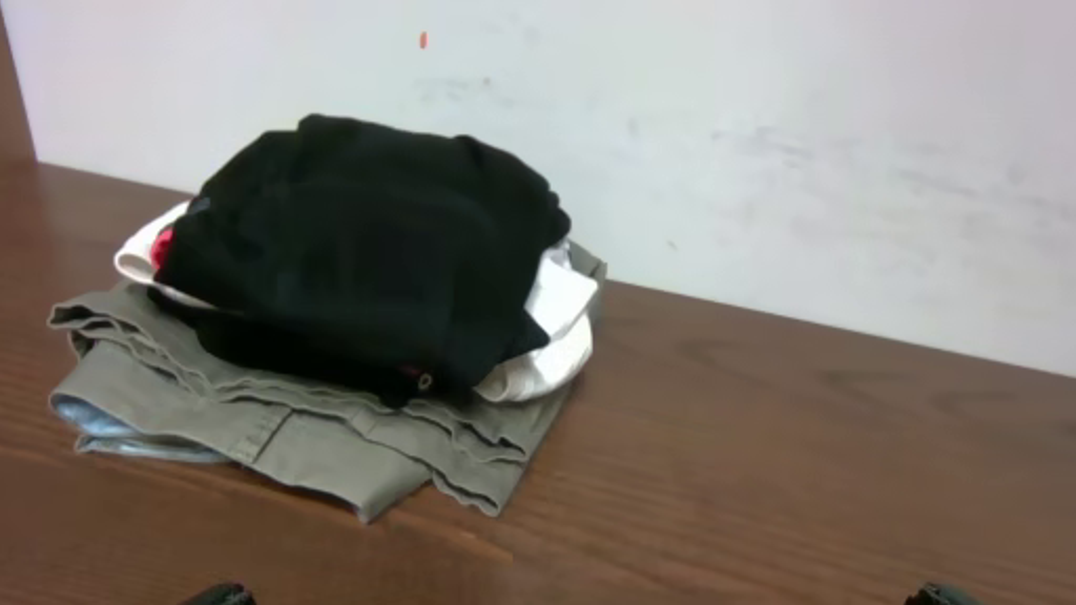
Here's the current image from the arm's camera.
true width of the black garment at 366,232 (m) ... 0.18
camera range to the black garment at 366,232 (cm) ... 35
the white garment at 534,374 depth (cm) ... 38
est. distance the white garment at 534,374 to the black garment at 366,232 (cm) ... 11
